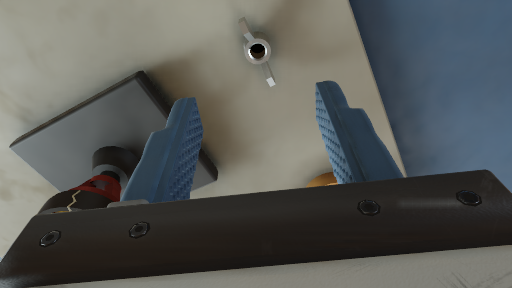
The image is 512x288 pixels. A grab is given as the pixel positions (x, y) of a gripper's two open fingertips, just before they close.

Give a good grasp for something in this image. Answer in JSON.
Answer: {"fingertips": [[229, 51], [286, 43]]}

